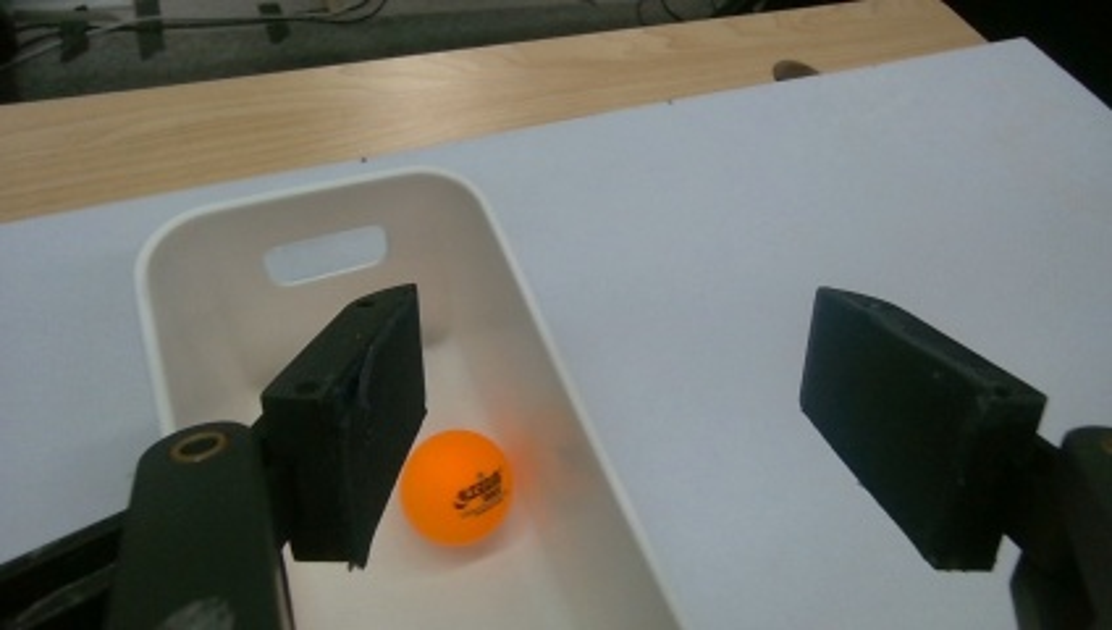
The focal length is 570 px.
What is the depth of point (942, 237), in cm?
36.1
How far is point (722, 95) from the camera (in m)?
0.392
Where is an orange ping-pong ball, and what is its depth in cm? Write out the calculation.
Location: (455, 484)
Endpoints: (456, 429), (456, 544)
Size in the image = 544 - 429 = 115 px
Physical size ~ 4.1 cm
Distance from the camera = focal length * physical size / size in the image = 570 * 4.1 / 115 = 20.3 cm
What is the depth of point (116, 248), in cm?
25.9
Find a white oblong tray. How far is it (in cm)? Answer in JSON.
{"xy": [198, 229], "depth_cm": 16.3}
